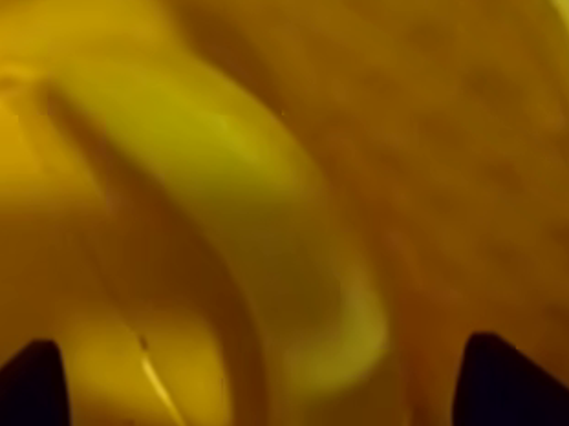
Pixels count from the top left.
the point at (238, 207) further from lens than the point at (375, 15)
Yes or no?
yes
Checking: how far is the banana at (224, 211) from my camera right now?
0.178 meters
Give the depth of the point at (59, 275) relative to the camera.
0.189 meters
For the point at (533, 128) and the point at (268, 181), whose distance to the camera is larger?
the point at (268, 181)
